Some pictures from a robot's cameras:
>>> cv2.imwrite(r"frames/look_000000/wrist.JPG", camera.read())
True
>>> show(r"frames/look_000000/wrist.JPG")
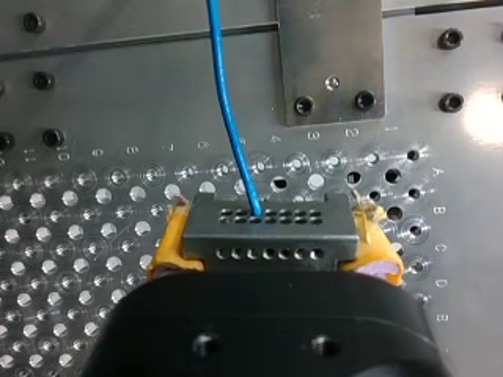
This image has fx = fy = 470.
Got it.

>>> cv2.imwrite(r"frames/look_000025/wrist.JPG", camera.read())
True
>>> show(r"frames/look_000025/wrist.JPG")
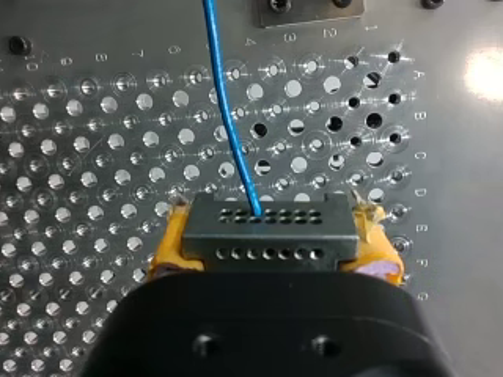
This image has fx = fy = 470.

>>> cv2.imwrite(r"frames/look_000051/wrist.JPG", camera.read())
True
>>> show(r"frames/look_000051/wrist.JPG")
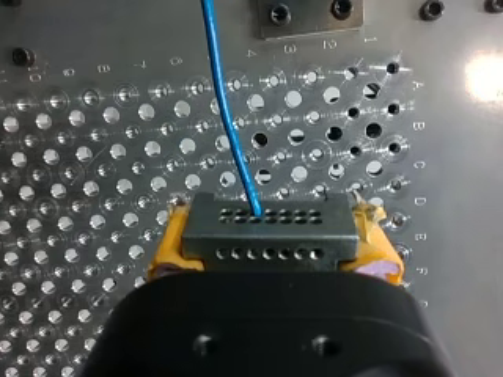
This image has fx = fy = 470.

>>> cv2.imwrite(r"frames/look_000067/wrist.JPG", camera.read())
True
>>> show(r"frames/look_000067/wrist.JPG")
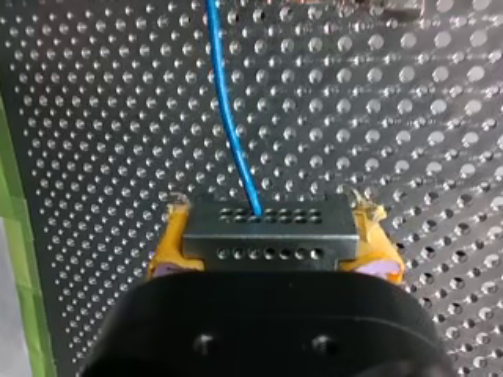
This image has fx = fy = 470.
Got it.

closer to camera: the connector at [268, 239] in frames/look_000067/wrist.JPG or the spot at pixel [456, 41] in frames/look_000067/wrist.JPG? connector at [268, 239] in frames/look_000067/wrist.JPG
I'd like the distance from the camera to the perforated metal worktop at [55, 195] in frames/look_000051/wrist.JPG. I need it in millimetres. 280
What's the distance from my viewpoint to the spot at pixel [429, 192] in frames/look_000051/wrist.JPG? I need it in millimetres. 246
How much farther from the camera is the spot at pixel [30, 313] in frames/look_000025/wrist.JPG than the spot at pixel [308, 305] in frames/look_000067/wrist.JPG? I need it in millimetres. 221
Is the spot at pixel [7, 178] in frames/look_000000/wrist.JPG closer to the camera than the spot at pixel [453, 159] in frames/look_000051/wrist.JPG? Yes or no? no
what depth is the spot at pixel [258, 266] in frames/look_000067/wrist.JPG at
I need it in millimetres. 126
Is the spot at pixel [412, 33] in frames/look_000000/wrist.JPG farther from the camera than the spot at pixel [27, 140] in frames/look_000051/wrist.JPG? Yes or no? no
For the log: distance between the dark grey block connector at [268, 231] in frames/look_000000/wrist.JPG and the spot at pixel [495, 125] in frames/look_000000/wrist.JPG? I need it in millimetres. 164
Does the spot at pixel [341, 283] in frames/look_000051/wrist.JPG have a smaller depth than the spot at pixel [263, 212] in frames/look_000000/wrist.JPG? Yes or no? yes
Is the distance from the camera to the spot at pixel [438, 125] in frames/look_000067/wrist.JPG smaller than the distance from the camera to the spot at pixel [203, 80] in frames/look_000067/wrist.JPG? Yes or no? yes
